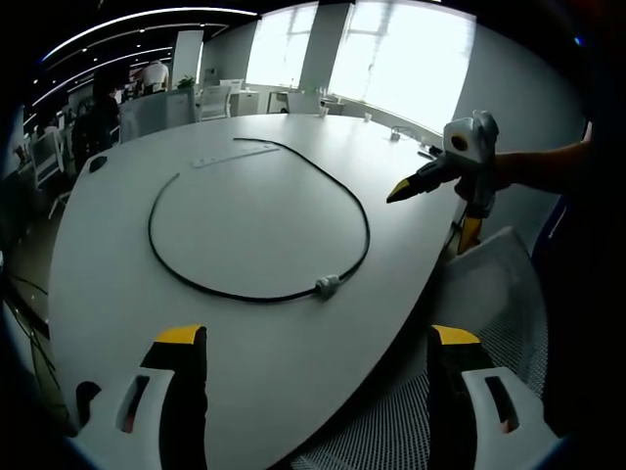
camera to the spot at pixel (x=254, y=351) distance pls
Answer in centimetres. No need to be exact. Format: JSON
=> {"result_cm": 19}
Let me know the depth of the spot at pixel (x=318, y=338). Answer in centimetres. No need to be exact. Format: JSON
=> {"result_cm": 22}
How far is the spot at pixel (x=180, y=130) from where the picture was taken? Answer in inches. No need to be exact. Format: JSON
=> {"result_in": 29}
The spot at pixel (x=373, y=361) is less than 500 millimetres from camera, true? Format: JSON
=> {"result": true}
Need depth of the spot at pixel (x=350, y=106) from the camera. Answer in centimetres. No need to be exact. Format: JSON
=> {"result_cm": 251}
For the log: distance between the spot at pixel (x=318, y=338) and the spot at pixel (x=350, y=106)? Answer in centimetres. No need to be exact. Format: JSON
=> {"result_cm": 308}
